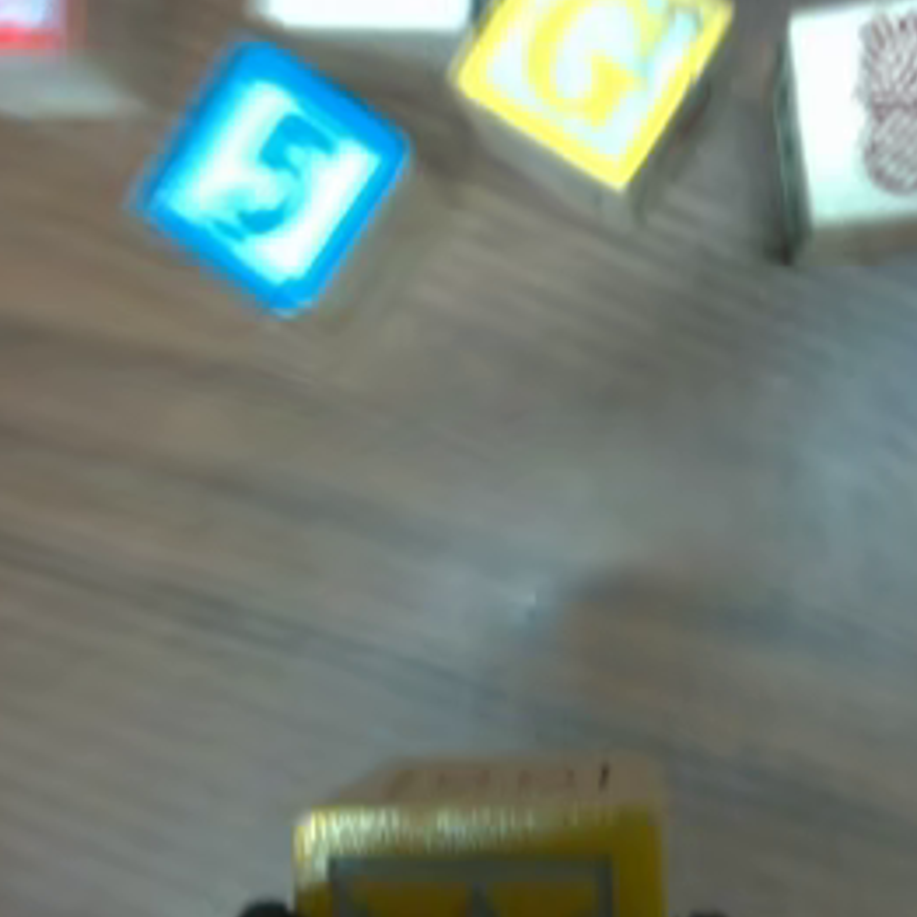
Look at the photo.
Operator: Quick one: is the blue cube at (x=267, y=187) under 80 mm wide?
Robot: Yes.
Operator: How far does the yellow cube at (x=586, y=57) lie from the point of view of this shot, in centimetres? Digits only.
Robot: 15.3
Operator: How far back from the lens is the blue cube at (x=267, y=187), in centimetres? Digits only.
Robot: 16.0
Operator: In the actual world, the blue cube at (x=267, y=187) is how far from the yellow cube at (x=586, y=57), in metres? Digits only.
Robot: 0.048
